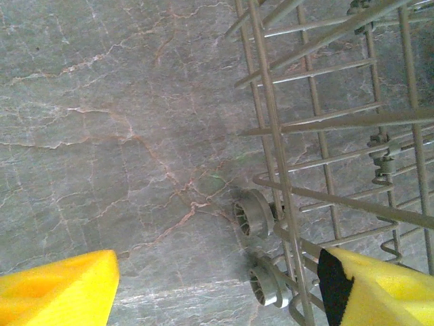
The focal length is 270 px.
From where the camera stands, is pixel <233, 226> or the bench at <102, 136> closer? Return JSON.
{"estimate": "bench at <102, 136>"}
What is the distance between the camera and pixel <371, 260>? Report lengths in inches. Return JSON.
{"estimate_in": 3.1}
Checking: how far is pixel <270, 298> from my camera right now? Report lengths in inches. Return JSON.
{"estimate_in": 6.9}
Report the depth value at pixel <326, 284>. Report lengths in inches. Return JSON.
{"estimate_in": 3.4}
